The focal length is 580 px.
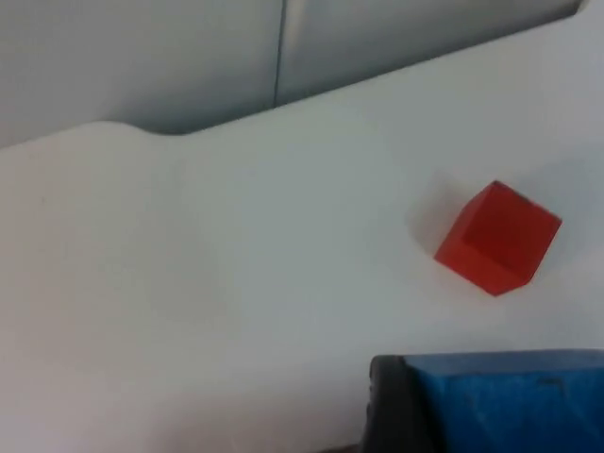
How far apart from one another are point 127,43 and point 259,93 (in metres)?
0.129

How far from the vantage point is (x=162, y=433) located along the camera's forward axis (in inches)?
13.41

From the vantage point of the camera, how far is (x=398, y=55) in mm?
475

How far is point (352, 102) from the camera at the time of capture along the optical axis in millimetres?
422

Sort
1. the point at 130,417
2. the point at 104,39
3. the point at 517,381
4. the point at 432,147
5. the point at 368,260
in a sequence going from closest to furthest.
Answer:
the point at 517,381 → the point at 104,39 → the point at 130,417 → the point at 368,260 → the point at 432,147

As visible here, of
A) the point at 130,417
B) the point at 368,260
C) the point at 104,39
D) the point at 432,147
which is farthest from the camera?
the point at 432,147

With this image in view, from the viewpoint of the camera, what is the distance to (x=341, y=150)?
0.409m

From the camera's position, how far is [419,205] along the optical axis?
40.3 cm

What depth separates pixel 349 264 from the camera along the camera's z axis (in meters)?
0.384

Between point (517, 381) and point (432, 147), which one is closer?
point (517, 381)

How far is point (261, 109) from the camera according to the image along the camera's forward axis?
459 mm

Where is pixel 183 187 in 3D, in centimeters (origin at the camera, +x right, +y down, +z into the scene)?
(-8.2, -3.4, 38.8)

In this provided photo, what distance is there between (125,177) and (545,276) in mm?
291

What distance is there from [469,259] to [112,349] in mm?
224

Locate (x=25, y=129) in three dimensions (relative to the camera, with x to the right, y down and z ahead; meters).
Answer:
(-0.177, -0.068, 0.369)

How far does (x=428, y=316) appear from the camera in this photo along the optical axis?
0.379 m

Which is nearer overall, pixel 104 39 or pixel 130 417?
pixel 104 39

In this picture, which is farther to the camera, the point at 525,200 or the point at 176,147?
the point at 176,147

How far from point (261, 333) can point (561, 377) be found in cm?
28.3

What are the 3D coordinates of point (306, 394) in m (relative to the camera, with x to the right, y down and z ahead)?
(0.000, 0.096, 0.356)

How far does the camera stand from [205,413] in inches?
13.63

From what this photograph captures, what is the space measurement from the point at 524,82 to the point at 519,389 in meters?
0.402

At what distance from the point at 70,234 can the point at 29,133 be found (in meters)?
0.070
